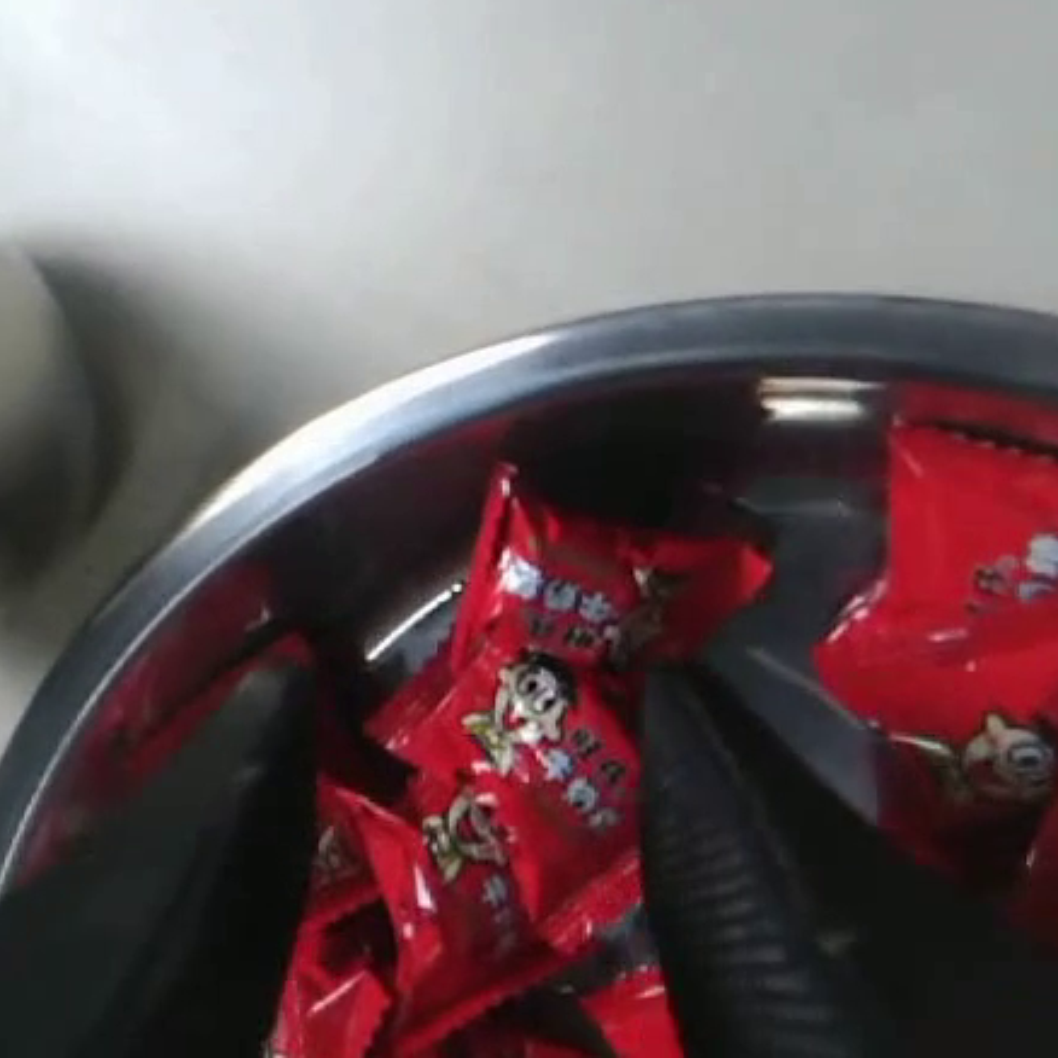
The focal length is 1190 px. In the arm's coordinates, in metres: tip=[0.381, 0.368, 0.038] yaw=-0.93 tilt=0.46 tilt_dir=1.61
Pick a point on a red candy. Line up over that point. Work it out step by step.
Red candy: pixel (530, 774)
Where the gripper would land: (578, 655)
Offset right in the image: about -0.006 m
Offset up in the image: about -0.016 m
Image right, in the arm's axes = (cos(yaw), sin(yaw)) = (cos(-0.93), sin(-0.93)) = (0.598, -0.802)
Image up, in the arm's axes = (-sin(yaw), cos(yaw)) = (0.802, 0.598)
Move = offset right * image right + offset up * image up = -0.006 * (0.598, -0.802) + (-0.016) * (0.802, 0.598) = (-0.016, -0.005) m
Target = tip + move = (0.381, 0.368) + (-0.016, -0.005) = (0.365, 0.363) m
Distance to move = sqrt((-0.016)^2 + (-0.005)^2) = 0.017 m
Lined up already (within 0.02 m)? 0.017 < 0.02, so yes
